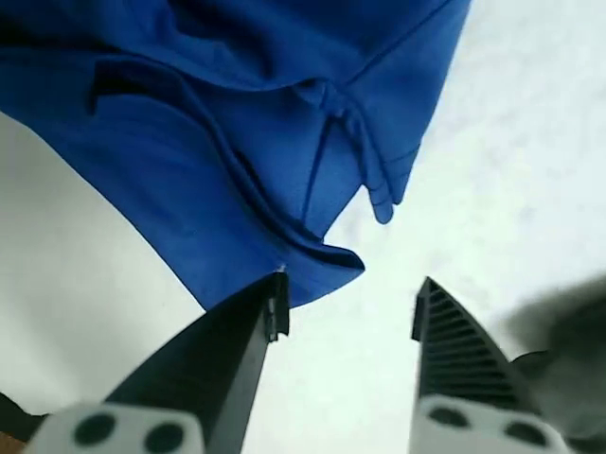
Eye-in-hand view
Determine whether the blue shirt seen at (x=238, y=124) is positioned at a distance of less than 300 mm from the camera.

yes

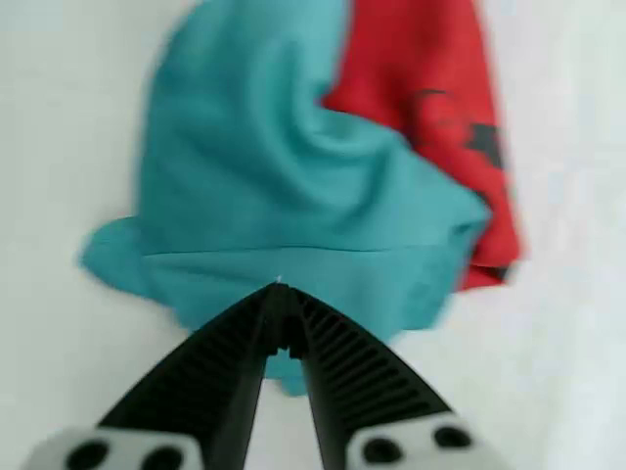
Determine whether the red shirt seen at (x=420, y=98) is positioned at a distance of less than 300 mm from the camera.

yes

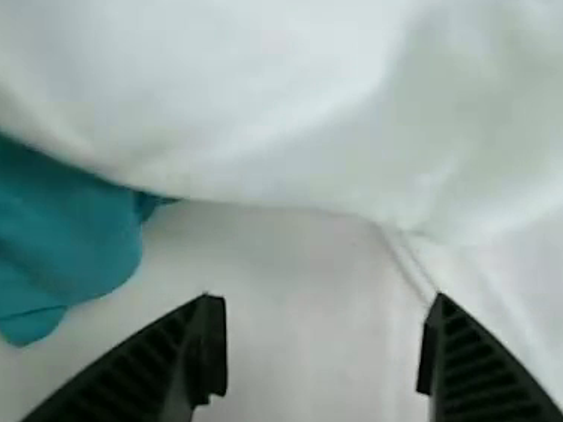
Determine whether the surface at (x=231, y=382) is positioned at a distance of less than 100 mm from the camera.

no

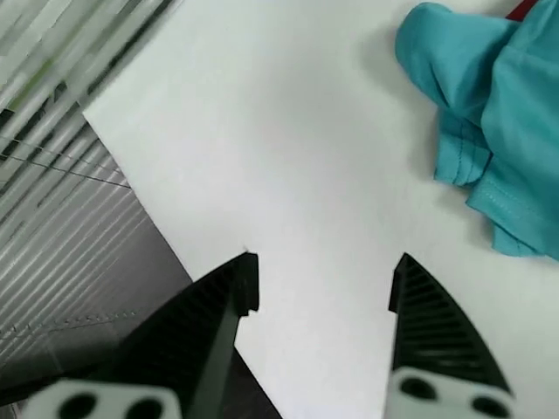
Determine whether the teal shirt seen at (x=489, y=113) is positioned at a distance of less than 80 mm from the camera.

no

